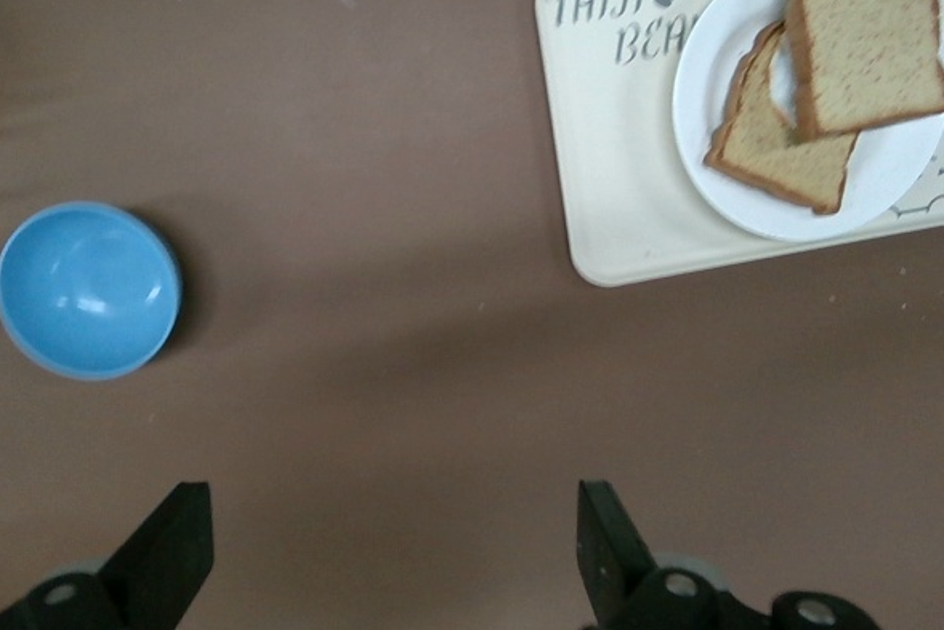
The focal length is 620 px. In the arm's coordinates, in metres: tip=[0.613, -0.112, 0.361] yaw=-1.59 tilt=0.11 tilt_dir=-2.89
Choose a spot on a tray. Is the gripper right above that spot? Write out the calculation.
Tray: at (617, 12)
Going straight down, the gripper lands at: (411, 252)
Error right in the picture ≈ 0.170 m
Error up in the picture ≈ 0.190 m
Picture right, in the arm's axes = (cos(yaw), sin(yaw)) = (cos(-1.59), sin(-1.59)) = (-0.019, -1.000)
Picture up, in the arm's axes = (-sin(yaw), cos(yaw)) = (1.000, -0.019)
Move = error right · picture right + error up · picture up = 0.170 · (-0.019, -1.000) + 0.190 · (1.000, -0.019) = (0.187, -0.174) m
New position = tip + move = (0.613, -0.112) + (0.187, -0.174) = (0.800, -0.286) m
Length of the move = √(0.187² + (-0.174)²) = 0.255 m
Lined up (within 0.02 m)? 0.255 ≥ 0.02, so no
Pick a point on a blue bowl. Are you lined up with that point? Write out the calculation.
Blue bowl: at (87, 287)
Going straight down, the gripper lands at: (411, 252)
Error right in the picture ≈ -0.264 m
Error up in the picture ≈ -0.020 m
Picture right, in the arm's axes = (cos(yaw), sin(yaw)) = (cos(-1.59), sin(-1.59)) = (-0.019, -1.000)
Picture up, in the arm's axes = (-sin(yaw), cos(yaw)) = (1.000, -0.019)
Move = error right · picture right + error up · picture up = -0.264 · (-0.019, -1.000) + (-0.020) · (1.000, -0.019) = (-0.015, 0.264) m
New position = tip + move = (0.613, -0.112) + (-0.015, 0.264) = (0.598, 0.152) m
Length of the move = √((-0.015)² + 0.264²) = 0.264 m
Lined up (within 0.02 m)? 0.264 ≥ 0.02, so no
